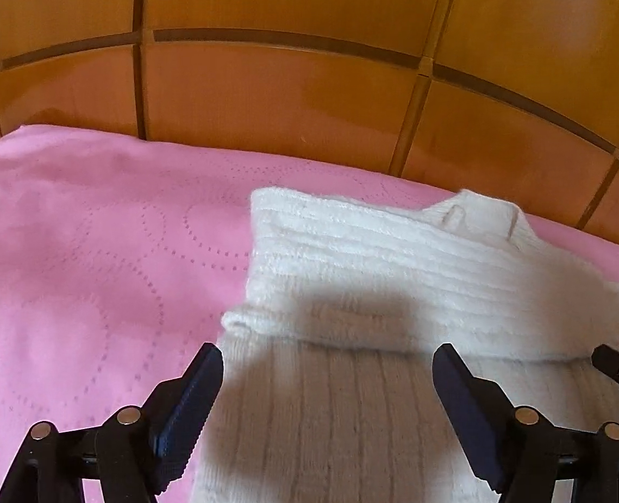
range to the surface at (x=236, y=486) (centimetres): 13
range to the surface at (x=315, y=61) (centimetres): 36
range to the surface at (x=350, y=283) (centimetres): 24
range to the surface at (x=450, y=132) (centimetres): 40
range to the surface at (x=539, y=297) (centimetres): 26
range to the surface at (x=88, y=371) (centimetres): 17
